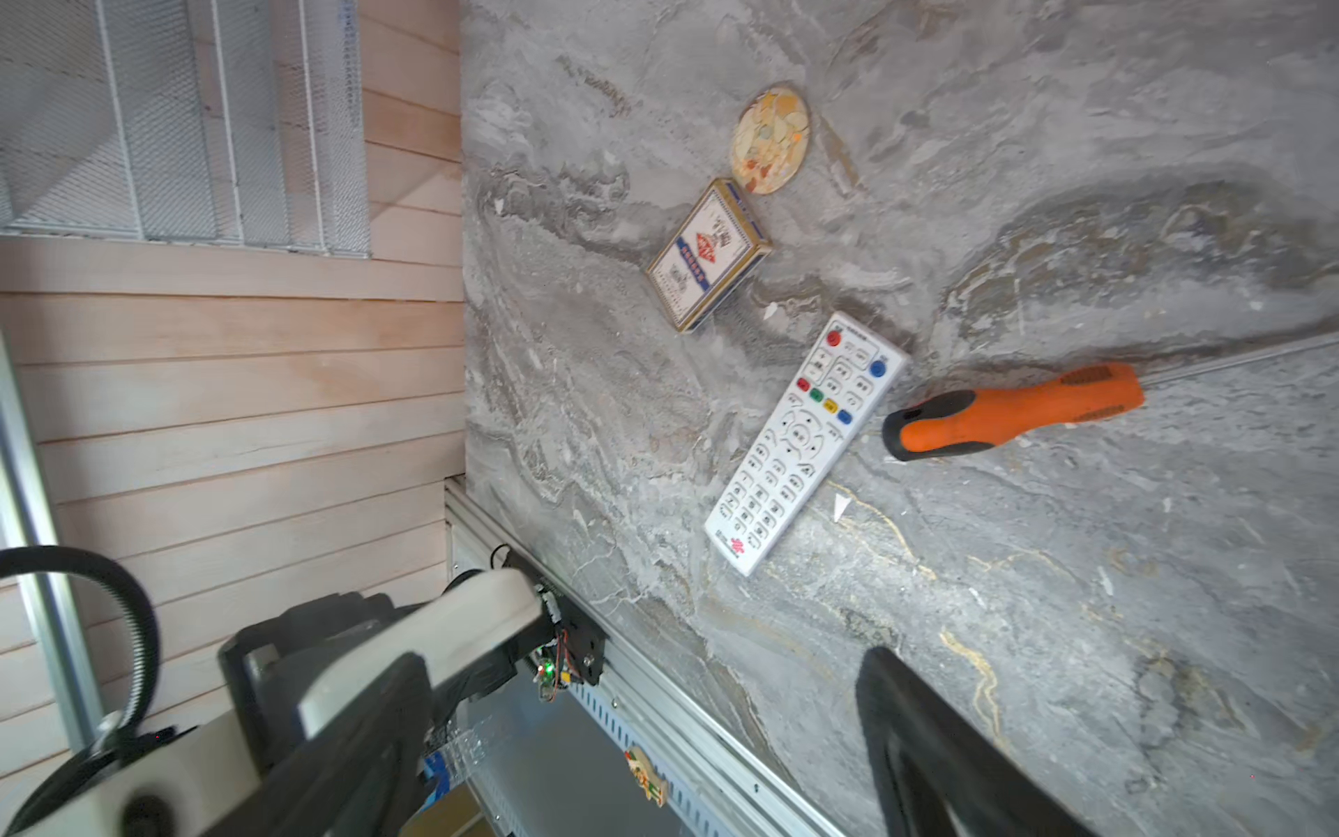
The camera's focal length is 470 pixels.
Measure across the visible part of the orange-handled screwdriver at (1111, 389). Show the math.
Actual size ≈ 2.2 cm
Endpoints: (1106, 363), (1116, 415)
Size in pixels = √((1116 - 1106)² + (415 - 363)²) = 53 px
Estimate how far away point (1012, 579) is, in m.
0.247
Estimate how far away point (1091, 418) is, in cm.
20.9
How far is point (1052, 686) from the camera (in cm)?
24.1
